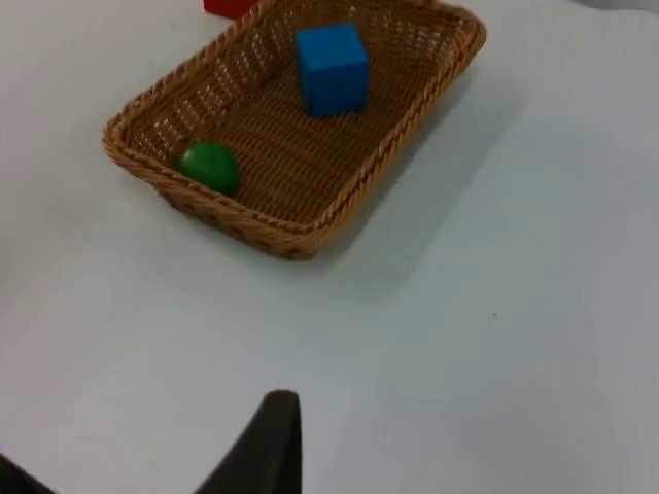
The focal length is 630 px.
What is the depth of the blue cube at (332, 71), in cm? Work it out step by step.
Real size ≈ 7.0 cm
Edge pixels: (327, 25), (337, 113)
Size in the image = √((337 - 327)² + (113 - 25)²) = 89 px
Distance = focal length · real size / size in the image = 630 · 7.0 / 89 = 49.6 cm
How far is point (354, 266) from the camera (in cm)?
46.4
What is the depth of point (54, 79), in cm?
56.7
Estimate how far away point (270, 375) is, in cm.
41.0
